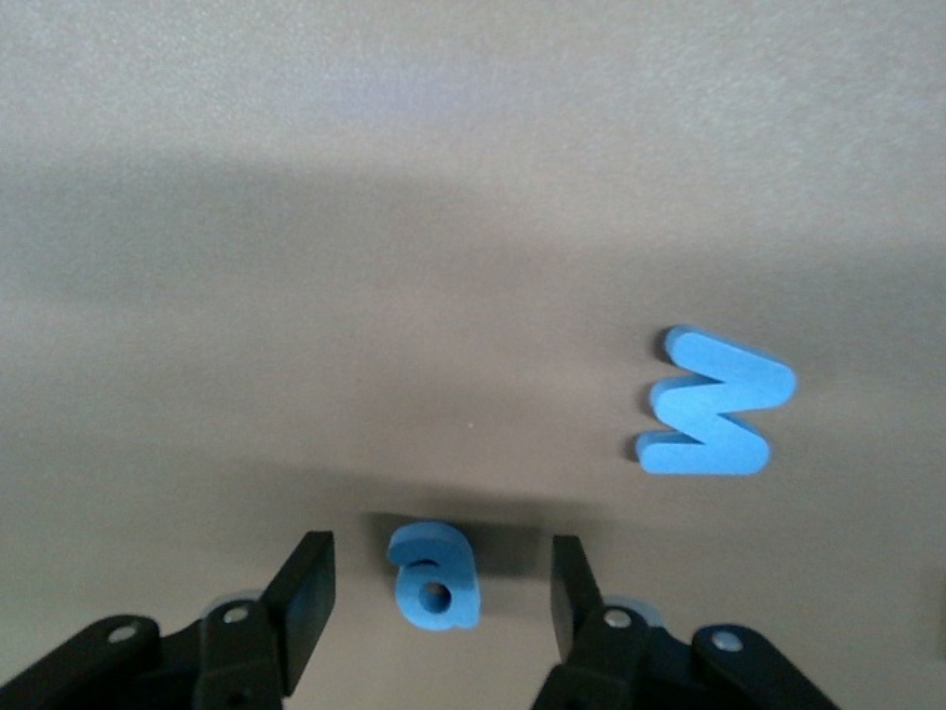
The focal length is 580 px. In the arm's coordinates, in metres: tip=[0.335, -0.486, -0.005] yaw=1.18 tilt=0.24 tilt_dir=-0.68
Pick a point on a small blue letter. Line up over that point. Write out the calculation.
Small blue letter: at (438, 585)
Spot straight below the gripper: (441, 577)
Error right in the picture ≈ -0.001 m
Error up in the picture ≈ -0.007 m
Picture right, in the arm's axes = (cos(yaw), sin(yaw)) = (cos(1.18), sin(1.18)) = (0.381, 0.925)
Picture up, in the arm's axes = (-sin(yaw), cos(yaw)) = (-0.925, 0.381)
Move = error right * picture right + error up * picture up = -0.001 * (0.381, 0.925) + (-0.007) * (-0.925, 0.381) = (0.006, -0.004) m
New position = tip + move = (0.335, -0.486) + (0.006, -0.004) = (0.341, -0.490) m
Distance to move = sqrt(0.006^2 + (-0.004)^2) = 0.007 m
Lined up before the move (within 0.02 m)? 0.007 < 0.02, so yes
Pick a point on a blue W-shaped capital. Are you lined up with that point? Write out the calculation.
Blue W-shaped capital: at (736, 377)
Spot straight below the gripper: (441, 577)
Error right in the picture ≈ 0.075 m
Error up in the picture ≈ 0.062 m
Picture right, in the arm's axes = (cos(yaw), sin(yaw)) = (cos(1.18), sin(1.18)) = (0.381, 0.925)
Picture up, in the arm's axes = (-sin(yaw), cos(yaw)) = (-0.925, 0.381)
Move = error right * picture right + error up * picture up = 0.075 * (0.381, 0.925) + 0.062 * (-0.925, 0.381) = (-0.029, 0.093) m
New position = tip + move = (0.335, -0.486) + (-0.029, 0.093) = (0.306, -0.393) m
Distance to move = sqrt((-0.029)^2 + 0.093^2) = 0.097 m
Lined up (within 0.02 m)? 0.097 >= 0.02, so no
